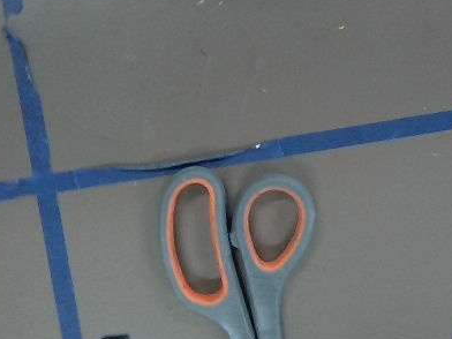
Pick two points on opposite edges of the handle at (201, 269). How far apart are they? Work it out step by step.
Real span ≈ 3.2 cm
Edge pixels: (169, 276), (233, 263)
Apparent span = √((233 - 169)² + (276 - 263)²) = 65 px
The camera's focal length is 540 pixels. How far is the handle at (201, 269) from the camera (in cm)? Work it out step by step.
Depth = focal length × real span / apparent span = 540 × 3.2 / 65 = 26.6 cm
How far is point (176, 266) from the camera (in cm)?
26.5
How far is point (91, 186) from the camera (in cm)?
26.5
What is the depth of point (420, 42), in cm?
27.1
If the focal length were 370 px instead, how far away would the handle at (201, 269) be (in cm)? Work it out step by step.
Depth = focal length × real span / apparent span = 370 × 3.2 / 65 = 18.2 cm
